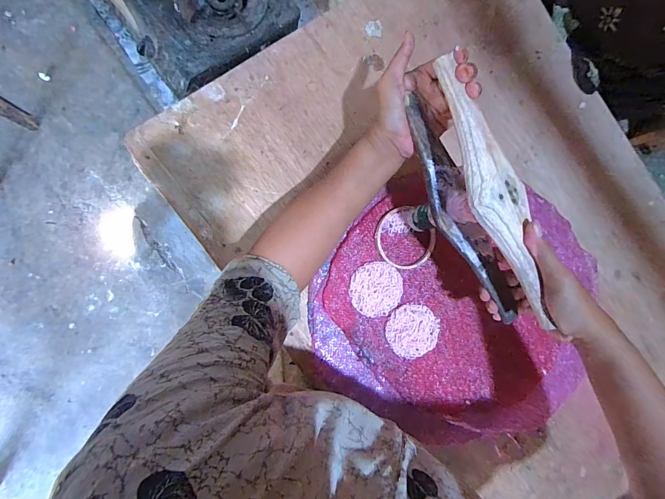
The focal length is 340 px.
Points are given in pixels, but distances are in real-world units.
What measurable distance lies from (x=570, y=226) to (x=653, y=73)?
0.959ft

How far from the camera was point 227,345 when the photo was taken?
26.0cm

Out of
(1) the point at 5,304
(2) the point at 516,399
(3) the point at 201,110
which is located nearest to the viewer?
(3) the point at 201,110

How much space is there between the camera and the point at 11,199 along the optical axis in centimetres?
128.6

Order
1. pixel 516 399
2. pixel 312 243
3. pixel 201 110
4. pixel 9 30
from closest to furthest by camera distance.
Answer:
pixel 312 243 → pixel 201 110 → pixel 516 399 → pixel 9 30

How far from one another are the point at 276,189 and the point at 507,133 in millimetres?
369

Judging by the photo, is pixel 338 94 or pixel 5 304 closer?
pixel 338 94

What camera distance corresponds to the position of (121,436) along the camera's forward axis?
0.586ft

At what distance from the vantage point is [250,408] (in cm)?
22.7

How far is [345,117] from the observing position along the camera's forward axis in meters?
0.485

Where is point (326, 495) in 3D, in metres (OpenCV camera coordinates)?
(-0.004, 0.169, 0.234)

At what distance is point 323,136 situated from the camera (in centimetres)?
47.9

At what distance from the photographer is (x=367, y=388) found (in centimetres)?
47.7

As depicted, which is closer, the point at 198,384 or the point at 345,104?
the point at 198,384

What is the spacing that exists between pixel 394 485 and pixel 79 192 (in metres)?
1.533

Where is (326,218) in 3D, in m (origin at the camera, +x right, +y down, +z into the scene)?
(-0.007, -0.036, 0.388)

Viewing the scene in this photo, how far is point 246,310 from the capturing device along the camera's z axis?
30.4cm

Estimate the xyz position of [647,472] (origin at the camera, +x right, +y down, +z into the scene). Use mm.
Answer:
(291, 205, 313)

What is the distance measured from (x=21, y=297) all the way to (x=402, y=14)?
1.591m

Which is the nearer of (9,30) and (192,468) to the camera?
(192,468)

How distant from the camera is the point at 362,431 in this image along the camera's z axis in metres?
0.337

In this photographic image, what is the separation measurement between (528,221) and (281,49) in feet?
1.285

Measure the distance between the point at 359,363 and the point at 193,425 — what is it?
311 millimetres
